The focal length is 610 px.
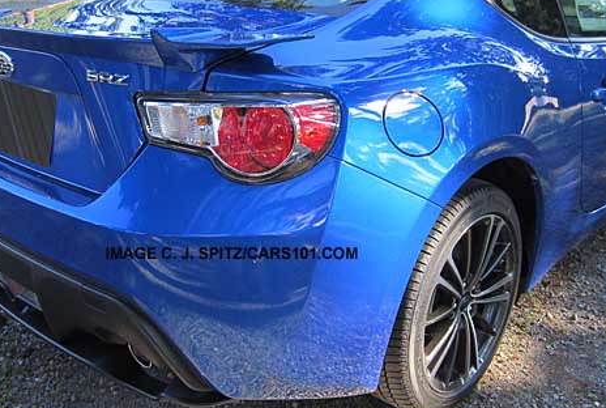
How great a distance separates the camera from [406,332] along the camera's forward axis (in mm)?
1694

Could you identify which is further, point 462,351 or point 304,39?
point 462,351

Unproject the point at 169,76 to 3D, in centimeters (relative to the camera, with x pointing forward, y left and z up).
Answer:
(144, 32, 30)

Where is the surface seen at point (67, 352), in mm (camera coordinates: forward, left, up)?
(1781, 672, -421)

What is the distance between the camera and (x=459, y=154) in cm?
164

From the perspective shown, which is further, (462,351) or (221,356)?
(462,351)

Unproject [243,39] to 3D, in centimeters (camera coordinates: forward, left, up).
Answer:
(142, 14, 39)

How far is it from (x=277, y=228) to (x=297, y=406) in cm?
94

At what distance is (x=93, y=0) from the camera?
2226 millimetres

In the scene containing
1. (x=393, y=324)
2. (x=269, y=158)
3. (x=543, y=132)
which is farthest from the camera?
(x=543, y=132)

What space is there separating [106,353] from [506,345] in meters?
1.50

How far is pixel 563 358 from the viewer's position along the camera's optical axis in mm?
2322

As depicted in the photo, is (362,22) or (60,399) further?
(60,399)

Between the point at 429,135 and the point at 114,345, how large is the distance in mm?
1071

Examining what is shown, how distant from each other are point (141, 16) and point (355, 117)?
2.65ft

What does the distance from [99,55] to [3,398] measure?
129 cm

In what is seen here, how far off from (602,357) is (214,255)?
168 cm

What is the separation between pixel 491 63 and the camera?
71.7 inches

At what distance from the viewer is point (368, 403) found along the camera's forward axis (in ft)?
6.85

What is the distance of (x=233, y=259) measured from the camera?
55.4 inches

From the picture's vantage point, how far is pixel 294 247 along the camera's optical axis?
1.41 metres

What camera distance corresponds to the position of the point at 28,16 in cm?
205

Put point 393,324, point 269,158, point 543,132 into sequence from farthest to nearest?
1. point 543,132
2. point 393,324
3. point 269,158
